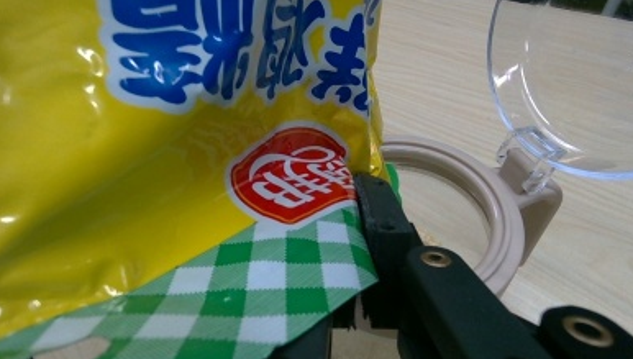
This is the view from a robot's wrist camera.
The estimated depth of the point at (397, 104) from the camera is 12.8 in.
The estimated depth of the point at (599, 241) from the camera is 8.4 in.
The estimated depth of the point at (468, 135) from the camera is 11.3 in.
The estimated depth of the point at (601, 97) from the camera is 4.5 in.
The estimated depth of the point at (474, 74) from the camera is 13.7 in.
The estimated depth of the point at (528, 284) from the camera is 7.8 in.
